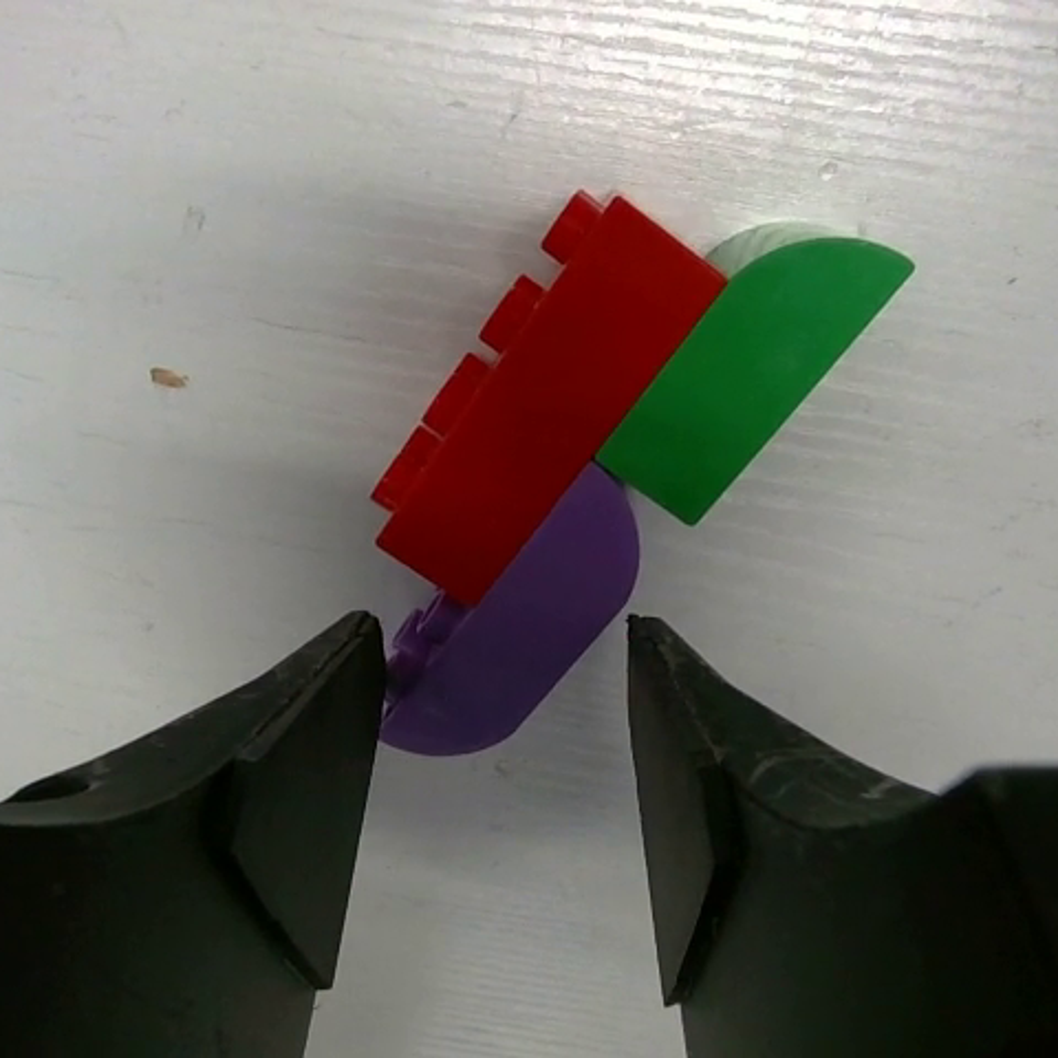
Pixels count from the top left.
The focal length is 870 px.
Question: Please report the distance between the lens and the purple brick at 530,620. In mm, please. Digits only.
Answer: 140

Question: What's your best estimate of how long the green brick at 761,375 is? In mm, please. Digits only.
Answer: 45

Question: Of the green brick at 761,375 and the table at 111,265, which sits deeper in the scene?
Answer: table

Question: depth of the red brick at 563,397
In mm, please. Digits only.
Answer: 124

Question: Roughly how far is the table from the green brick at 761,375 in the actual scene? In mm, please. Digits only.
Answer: 114

